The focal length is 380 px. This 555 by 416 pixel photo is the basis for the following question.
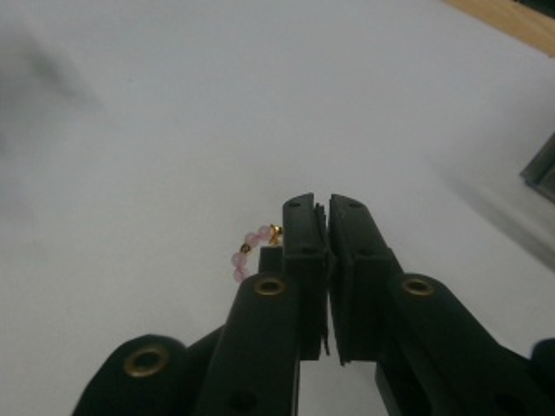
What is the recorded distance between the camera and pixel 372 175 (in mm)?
247

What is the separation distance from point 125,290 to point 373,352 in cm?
16.4

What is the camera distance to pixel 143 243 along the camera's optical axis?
22.2 cm

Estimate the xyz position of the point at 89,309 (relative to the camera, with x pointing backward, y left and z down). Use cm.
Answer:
(-20.1, 10.0, 5.4)

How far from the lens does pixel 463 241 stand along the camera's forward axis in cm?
21.8

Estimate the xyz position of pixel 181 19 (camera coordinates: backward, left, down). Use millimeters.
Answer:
(-356, 91, -178)

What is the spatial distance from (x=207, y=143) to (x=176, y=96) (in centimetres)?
5.8

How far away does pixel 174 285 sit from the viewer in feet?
0.681

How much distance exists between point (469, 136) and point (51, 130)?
11.86 inches

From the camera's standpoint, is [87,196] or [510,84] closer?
[87,196]

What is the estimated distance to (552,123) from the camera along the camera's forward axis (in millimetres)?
269

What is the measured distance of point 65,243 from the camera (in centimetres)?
22.3

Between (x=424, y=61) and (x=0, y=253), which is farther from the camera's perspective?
(x=424, y=61)

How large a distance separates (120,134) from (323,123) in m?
0.147

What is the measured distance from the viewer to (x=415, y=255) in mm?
214

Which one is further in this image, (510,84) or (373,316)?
(510,84)

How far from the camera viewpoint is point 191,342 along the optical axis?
0.190m

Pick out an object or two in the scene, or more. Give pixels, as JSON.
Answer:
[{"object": "pink bead bracelet", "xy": [252, 250]}]
